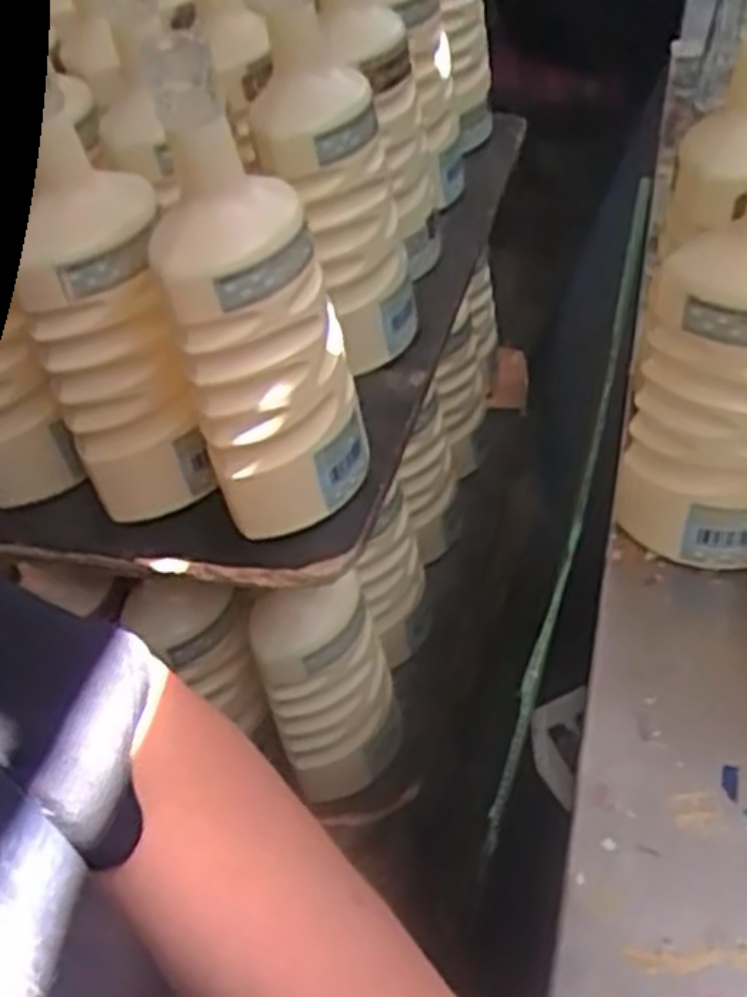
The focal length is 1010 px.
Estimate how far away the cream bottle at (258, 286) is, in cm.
48.5
